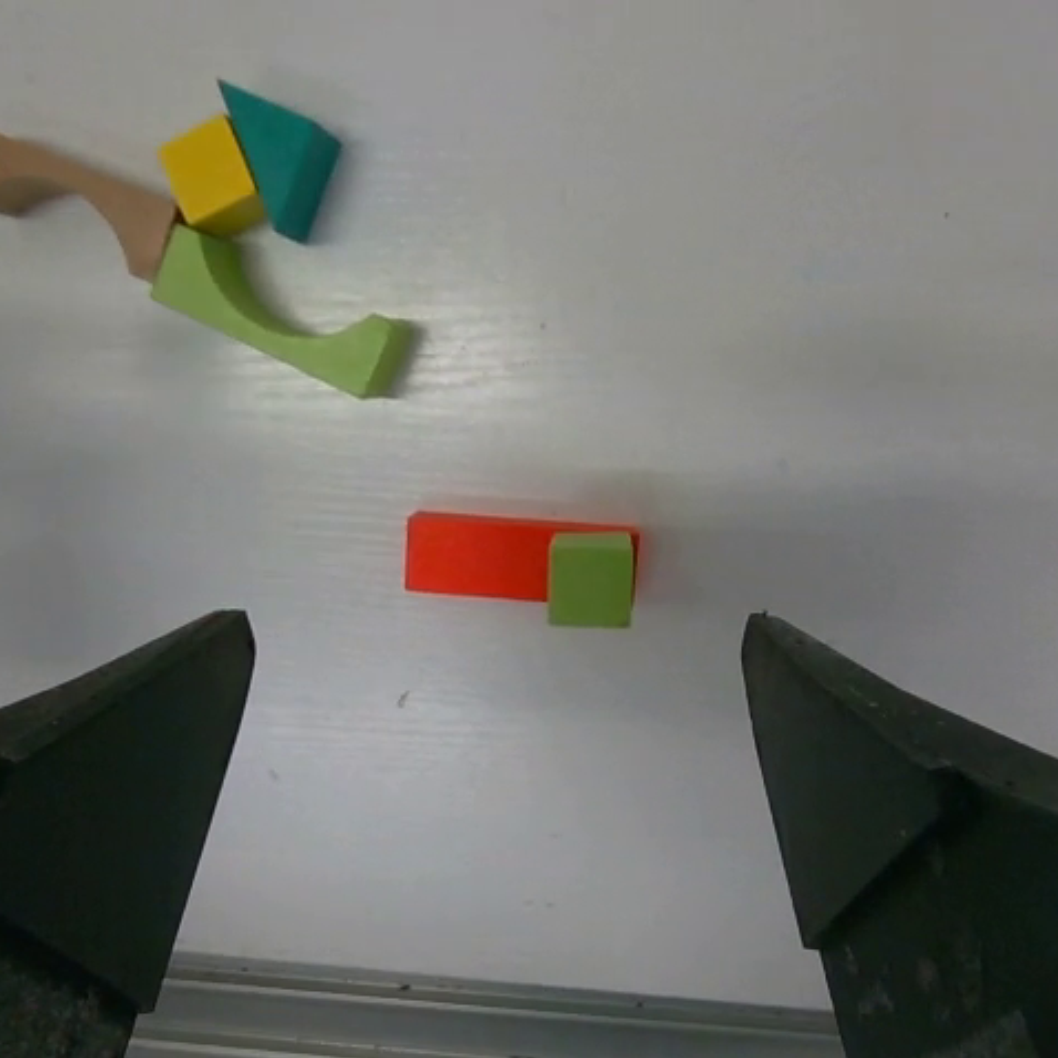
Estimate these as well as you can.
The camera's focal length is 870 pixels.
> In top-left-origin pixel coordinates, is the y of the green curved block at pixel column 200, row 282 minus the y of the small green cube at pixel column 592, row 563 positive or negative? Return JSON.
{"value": "negative"}
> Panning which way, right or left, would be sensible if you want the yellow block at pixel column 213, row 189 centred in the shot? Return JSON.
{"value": "left"}
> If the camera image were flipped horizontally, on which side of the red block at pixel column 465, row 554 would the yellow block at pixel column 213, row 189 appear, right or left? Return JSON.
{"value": "right"}
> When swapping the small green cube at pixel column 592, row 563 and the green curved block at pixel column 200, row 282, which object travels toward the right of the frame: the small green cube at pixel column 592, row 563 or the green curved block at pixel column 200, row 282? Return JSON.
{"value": "the green curved block"}
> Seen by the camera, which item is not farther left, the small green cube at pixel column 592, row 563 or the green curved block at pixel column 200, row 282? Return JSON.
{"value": "the small green cube"}
